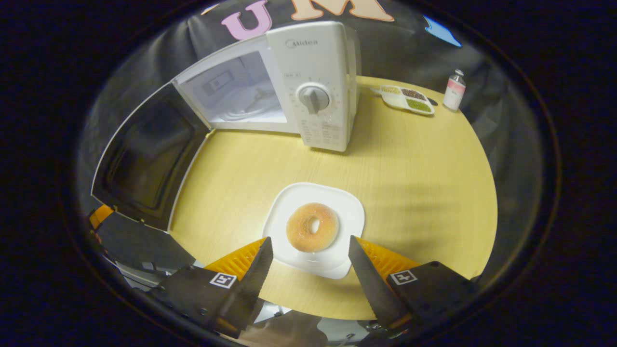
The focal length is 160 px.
how far is point (419, 195) from point (414, 162) in real life
Give it in inches. Number only. Answer: 2.9
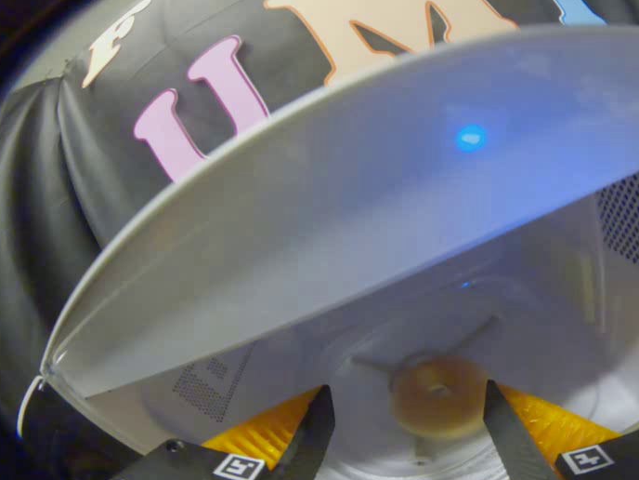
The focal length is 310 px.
how far is point (384, 445) from point (195, 126) in real life
Give it in inches. Number only. Answer: 23.4
